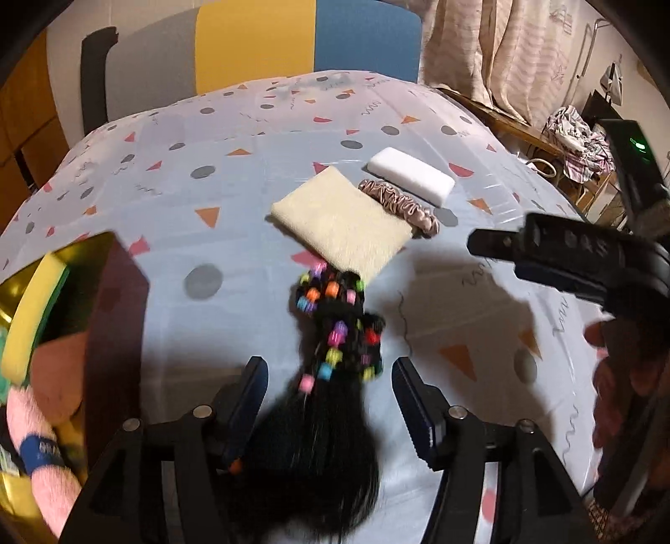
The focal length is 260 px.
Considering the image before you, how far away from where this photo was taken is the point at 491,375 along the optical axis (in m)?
0.16

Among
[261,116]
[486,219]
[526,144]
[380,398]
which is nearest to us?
[380,398]

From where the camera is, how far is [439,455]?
0.204 ft

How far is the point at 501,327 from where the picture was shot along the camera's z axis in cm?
18.0

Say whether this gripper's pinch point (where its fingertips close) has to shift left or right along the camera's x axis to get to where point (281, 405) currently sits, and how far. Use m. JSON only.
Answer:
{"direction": "left", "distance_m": 0.027}

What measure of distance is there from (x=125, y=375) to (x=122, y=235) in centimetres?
15.9

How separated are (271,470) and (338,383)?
0.06 meters

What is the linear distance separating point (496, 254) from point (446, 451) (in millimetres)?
119

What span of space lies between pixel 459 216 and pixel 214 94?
2.520 ft

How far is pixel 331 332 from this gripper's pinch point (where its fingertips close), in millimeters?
15

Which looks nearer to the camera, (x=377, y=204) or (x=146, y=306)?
(x=146, y=306)

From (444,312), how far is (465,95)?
3.397ft

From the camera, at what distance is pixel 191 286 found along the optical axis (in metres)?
0.17

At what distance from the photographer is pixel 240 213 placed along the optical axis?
21.6 centimetres

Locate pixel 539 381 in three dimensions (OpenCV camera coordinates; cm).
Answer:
(17.7, 7.5, 15.3)

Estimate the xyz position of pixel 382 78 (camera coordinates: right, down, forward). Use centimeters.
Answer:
(12.4, -50.0, 44.0)

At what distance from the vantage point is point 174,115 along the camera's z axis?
13.98 inches

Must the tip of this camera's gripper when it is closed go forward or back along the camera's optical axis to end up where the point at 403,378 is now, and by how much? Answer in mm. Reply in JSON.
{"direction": "back", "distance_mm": 32}

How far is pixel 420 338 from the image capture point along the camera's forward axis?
169mm

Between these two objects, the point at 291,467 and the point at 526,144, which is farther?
the point at 526,144

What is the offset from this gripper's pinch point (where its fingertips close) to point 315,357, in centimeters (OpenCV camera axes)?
(-0.7, 0.0, 0.5)

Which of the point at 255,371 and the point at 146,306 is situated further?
the point at 146,306

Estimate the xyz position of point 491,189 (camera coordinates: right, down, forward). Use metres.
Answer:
(0.220, -0.140, 0.279)

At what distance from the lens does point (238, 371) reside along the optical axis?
0.14 m

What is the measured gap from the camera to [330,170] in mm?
227

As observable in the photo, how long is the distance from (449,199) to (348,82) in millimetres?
446

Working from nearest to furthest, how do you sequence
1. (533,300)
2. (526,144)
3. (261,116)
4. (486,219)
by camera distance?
(533,300) < (486,219) < (261,116) < (526,144)
